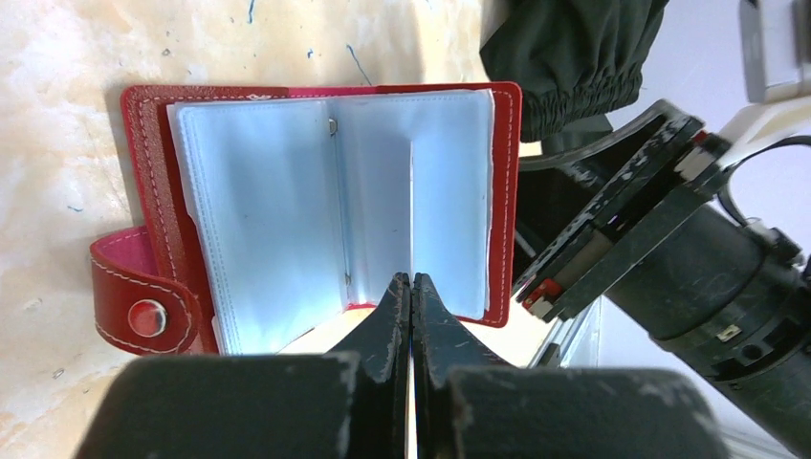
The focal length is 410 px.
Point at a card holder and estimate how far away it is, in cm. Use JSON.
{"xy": [339, 184], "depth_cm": 17.4}
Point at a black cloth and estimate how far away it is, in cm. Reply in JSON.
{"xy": [567, 48], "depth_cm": 28.0}
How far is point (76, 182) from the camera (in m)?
0.115
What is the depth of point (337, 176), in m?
0.173
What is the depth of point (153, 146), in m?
0.124
